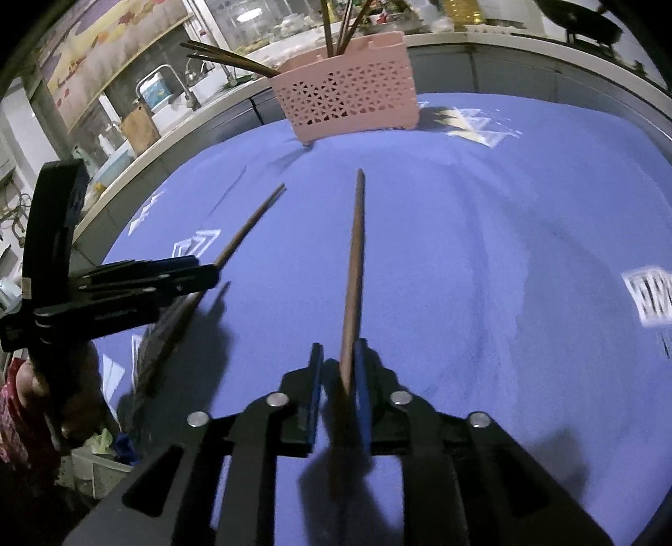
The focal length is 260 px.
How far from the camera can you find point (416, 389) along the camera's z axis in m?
0.110

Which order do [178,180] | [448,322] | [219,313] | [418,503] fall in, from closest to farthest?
1. [418,503]
2. [448,322]
3. [219,313]
4. [178,180]

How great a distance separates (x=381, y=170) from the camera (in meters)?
0.209

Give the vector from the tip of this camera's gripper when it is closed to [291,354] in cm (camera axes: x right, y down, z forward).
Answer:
(-2.8, 0.1, 1.4)

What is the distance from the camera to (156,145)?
2.013ft

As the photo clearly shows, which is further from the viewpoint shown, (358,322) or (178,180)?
(178,180)

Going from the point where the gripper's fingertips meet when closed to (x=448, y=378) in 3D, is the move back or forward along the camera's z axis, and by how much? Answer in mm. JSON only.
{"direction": "back", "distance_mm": 23}

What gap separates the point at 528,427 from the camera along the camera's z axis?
0.078 meters

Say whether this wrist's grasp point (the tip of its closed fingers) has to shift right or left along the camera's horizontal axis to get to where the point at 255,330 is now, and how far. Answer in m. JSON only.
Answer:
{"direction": "left", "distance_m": 0.055}

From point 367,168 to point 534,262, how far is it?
0.532 feet

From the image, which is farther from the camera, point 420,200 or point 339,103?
point 339,103

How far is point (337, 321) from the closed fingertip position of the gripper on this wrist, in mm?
23

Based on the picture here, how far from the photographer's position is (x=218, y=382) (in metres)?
0.149

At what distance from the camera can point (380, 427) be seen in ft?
0.230

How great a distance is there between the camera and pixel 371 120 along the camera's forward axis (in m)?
0.253

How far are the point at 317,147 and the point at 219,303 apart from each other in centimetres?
21.1

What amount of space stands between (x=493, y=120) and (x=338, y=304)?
29.2 cm

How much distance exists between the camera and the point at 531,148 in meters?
0.173

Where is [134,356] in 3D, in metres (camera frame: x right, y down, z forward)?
(-0.210, 0.070, 0.198)

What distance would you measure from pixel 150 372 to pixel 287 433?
0.186 m

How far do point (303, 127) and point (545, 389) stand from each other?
34.3 cm

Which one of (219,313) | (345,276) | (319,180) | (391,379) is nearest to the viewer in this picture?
(391,379)

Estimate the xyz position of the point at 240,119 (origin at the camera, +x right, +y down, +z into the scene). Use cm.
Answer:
(-30.3, -52.6, 63.7)

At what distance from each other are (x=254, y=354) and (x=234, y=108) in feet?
2.611

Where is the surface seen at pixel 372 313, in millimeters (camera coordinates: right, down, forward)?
(18, 13, 140)

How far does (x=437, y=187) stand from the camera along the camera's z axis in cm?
17.7
